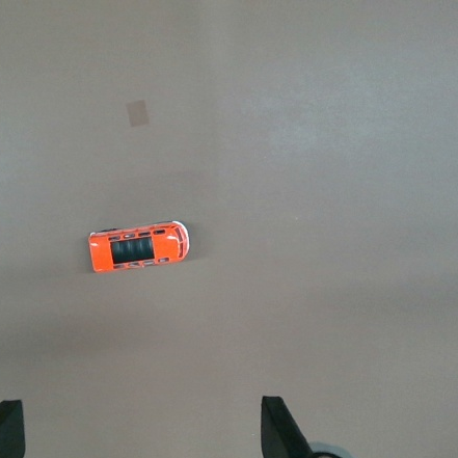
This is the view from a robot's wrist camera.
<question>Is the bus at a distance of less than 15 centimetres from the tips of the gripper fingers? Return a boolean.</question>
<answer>False</answer>
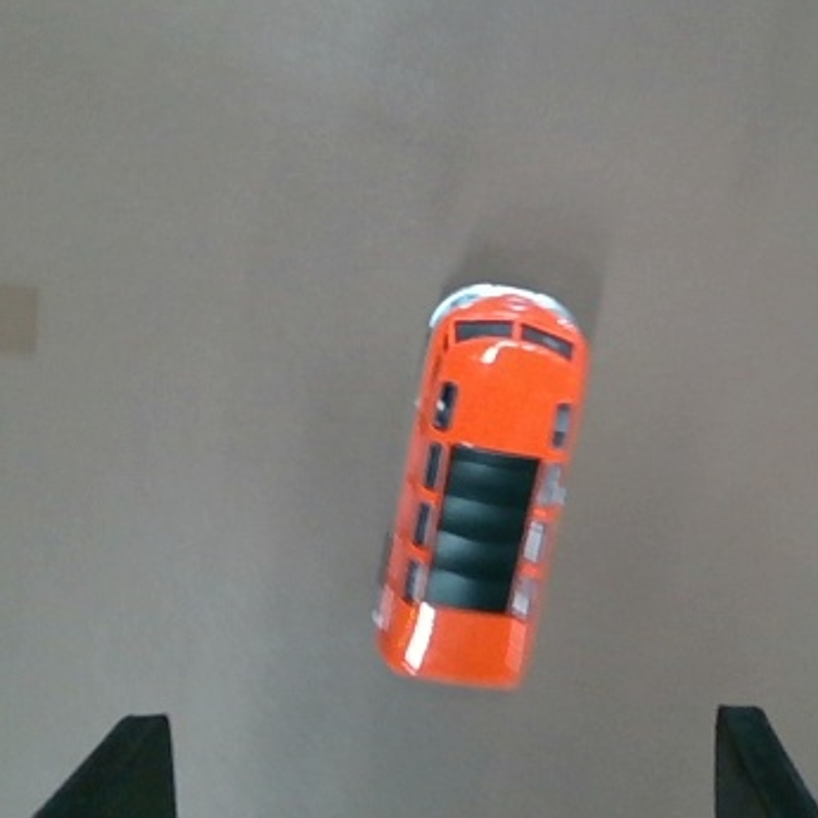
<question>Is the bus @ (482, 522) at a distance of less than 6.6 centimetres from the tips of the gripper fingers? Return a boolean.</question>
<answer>False</answer>
